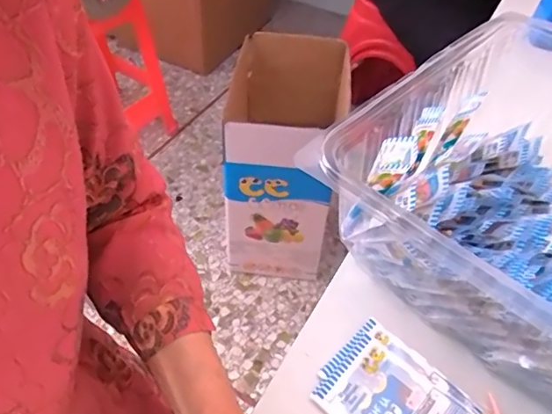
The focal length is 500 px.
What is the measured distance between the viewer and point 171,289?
34.1cm

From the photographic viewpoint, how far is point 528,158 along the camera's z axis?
0.47m

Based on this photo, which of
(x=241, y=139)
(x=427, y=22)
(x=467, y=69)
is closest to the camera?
(x=467, y=69)

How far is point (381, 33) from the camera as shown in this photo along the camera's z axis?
1112 mm

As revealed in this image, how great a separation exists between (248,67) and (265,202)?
0.31m

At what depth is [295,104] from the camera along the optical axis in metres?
1.12

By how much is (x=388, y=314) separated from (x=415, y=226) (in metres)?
0.12

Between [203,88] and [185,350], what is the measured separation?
1464 millimetres

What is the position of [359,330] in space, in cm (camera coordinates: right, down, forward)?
(6.7, 10.1, 41.5)

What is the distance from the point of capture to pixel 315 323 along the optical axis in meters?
0.42

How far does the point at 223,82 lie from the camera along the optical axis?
1.74m

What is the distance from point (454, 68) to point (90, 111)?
33.6 centimetres

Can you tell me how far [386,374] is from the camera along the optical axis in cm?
39.1

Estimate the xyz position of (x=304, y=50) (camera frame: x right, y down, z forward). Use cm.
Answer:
(6.0, -33.7, 107.2)

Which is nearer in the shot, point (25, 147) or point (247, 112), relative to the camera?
point (25, 147)

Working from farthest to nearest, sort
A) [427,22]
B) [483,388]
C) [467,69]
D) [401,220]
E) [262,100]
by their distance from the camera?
[262,100] > [427,22] > [467,69] > [483,388] > [401,220]

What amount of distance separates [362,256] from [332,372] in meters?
0.11

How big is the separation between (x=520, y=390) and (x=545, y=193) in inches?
6.91

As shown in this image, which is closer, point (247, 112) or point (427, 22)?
point (427, 22)

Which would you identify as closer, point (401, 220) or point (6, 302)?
point (6, 302)

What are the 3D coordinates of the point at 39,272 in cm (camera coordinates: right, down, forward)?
(-11.7, 3.3, 24.5)

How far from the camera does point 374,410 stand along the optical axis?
0.38m

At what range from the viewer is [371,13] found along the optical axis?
44.28 inches
